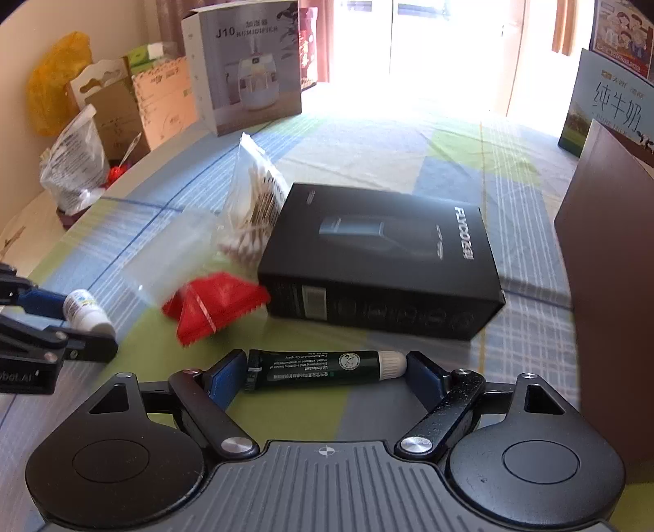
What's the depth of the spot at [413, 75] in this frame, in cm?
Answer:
120.2 cm.
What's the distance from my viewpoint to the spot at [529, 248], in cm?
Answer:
21.1 cm.
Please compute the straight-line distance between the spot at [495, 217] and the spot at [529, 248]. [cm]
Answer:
4.2 cm.
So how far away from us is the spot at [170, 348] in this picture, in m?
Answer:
0.161 m.
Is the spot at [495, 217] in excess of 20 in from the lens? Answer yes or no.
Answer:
No.
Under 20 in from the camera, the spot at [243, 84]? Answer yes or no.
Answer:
Yes.
